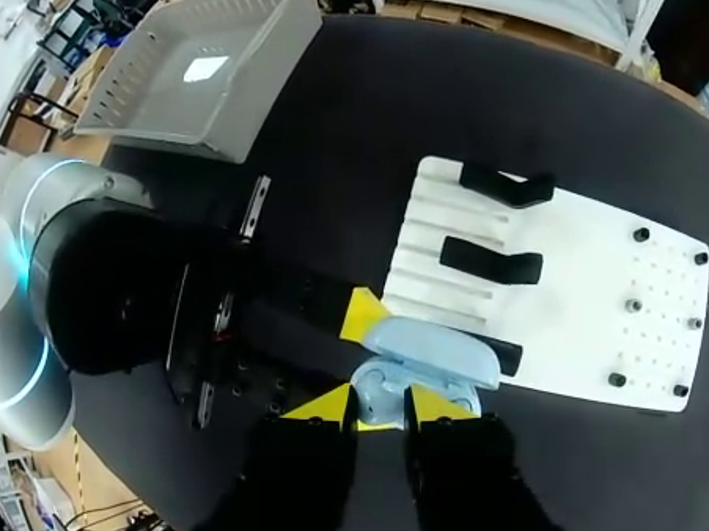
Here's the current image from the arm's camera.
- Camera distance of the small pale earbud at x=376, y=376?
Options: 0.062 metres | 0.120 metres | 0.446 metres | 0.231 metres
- 0.120 metres
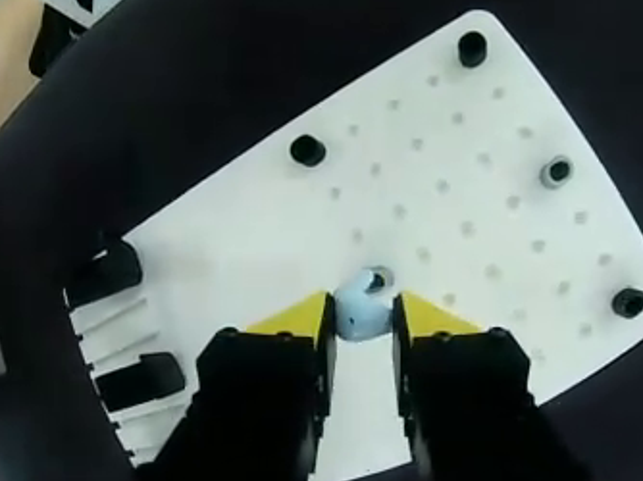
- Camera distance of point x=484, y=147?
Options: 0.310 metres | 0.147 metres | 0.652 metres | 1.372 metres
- 0.147 metres
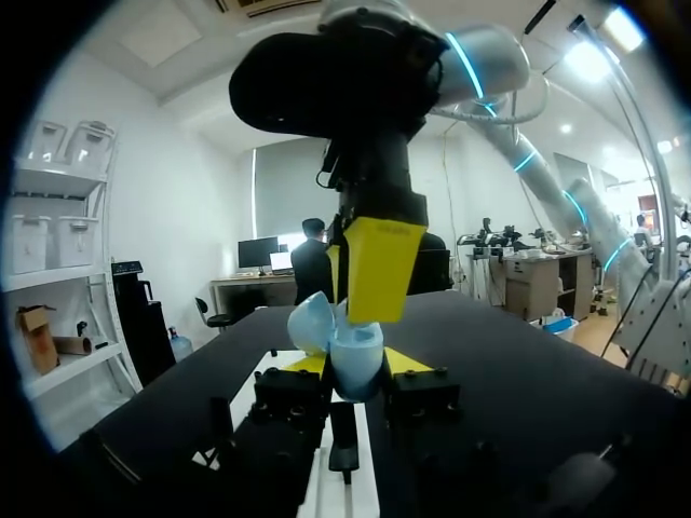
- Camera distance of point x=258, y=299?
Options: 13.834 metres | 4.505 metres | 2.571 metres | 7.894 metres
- 2.571 metres
